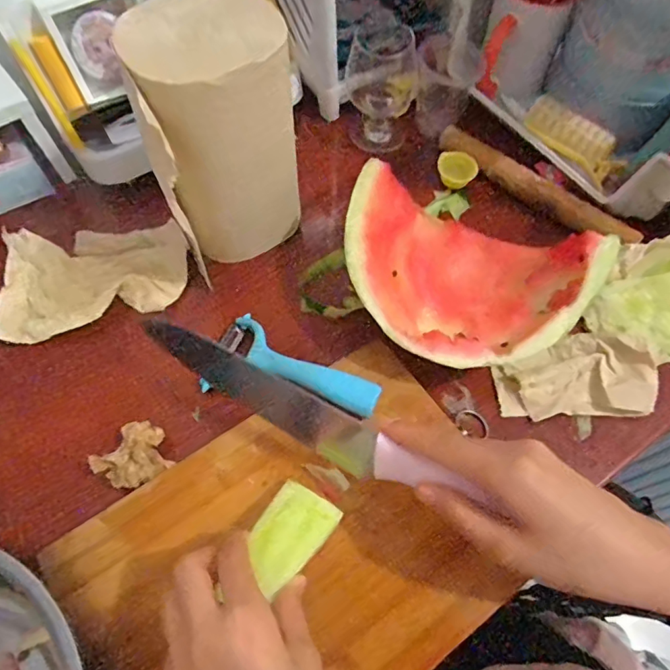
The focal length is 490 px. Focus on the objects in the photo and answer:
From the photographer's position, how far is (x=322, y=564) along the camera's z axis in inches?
12.42

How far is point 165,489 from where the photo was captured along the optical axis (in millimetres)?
344

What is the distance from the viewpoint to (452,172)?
0.500m

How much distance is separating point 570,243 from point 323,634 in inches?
13.03

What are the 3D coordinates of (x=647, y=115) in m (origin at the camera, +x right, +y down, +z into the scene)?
(0.296, -0.205, 0.469)

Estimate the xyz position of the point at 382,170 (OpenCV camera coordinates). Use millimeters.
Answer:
(37, -122, 382)

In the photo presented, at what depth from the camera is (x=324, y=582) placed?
31.0 centimetres

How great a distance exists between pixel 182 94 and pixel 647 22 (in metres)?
0.396

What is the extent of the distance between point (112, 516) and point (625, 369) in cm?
39.7

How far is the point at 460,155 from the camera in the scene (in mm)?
495

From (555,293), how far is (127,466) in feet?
1.106

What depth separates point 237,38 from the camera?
1.070ft

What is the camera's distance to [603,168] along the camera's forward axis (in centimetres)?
47.5

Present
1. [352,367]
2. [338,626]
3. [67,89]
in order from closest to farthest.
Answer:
[338,626] → [352,367] → [67,89]

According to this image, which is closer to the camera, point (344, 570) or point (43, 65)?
point (344, 570)

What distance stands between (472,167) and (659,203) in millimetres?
170

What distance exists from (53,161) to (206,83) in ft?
0.791

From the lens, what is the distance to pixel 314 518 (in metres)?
0.309

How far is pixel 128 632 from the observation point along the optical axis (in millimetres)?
299

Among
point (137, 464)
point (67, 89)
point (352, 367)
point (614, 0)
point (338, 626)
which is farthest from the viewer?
point (67, 89)

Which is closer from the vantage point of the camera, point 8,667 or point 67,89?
point 8,667

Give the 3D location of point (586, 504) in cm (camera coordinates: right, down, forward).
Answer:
(13.1, 8.9, 24.3)

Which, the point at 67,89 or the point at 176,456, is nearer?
the point at 176,456
